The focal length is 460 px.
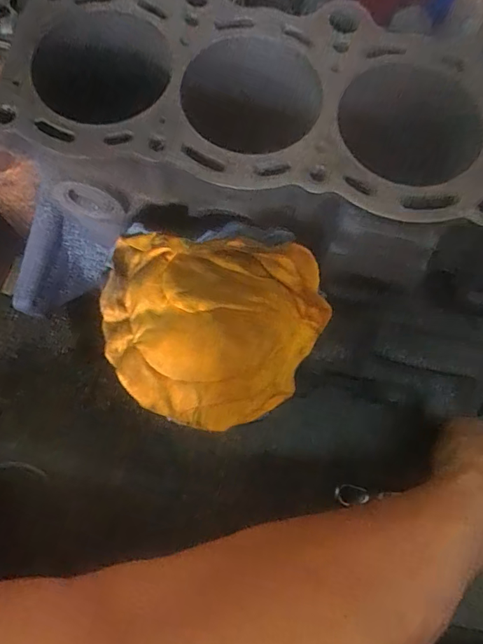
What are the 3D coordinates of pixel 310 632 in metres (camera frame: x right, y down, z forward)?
(0.021, 0.095, 0.142)

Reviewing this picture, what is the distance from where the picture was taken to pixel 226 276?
1.002 ft

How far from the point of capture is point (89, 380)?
49.3 centimetres

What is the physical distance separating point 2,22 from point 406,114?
1.706ft

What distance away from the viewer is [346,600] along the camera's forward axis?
0.157 m

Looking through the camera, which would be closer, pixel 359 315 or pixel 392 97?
pixel 392 97

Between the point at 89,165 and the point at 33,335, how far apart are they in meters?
0.292

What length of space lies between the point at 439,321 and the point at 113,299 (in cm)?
26.0

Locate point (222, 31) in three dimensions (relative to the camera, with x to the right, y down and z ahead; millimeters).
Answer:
(-13, -186, 292)

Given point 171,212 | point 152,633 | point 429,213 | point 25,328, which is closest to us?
point 152,633

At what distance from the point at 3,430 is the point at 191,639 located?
1.357 ft

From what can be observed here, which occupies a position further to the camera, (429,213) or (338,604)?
(429,213)

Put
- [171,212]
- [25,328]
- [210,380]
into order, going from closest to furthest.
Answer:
[210,380] → [171,212] → [25,328]

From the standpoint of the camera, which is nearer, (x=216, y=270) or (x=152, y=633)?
(x=152, y=633)

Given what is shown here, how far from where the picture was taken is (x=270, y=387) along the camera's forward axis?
30.3 centimetres

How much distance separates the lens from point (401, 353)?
41.7 cm

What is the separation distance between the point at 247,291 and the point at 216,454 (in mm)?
243

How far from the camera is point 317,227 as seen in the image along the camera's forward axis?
0.902 ft

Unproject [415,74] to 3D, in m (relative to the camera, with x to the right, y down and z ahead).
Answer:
(0.106, -0.152, 0.288)

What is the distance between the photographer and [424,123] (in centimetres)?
30.1

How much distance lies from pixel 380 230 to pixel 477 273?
8.5cm

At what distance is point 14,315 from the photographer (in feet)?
1.648

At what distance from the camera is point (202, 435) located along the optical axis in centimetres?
49.0
